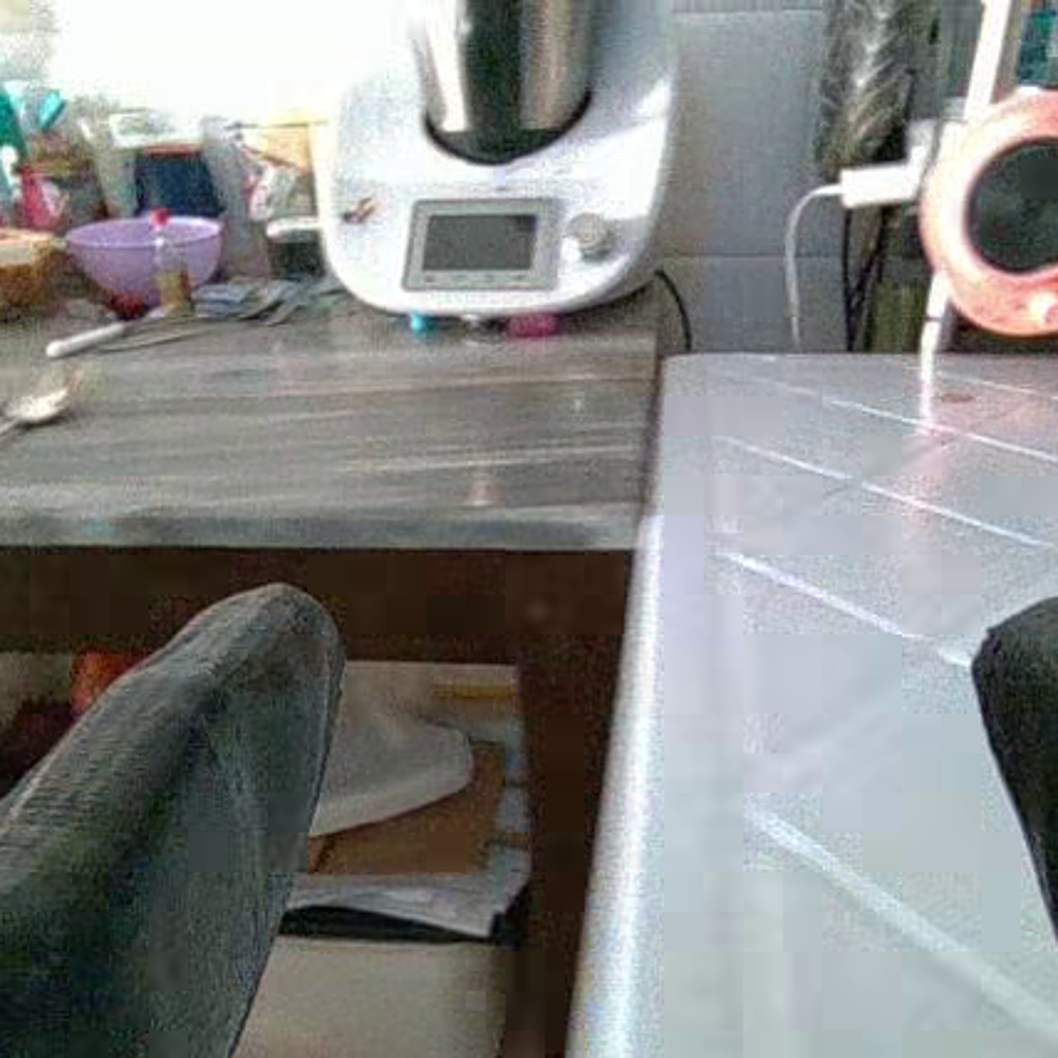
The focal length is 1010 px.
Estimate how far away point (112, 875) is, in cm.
6.1
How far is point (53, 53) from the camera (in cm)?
99.8
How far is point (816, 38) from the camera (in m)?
0.89
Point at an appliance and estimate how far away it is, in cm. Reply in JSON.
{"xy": [494, 162], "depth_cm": 80.3}
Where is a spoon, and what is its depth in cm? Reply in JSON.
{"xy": [26, 410], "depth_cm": 59.3}
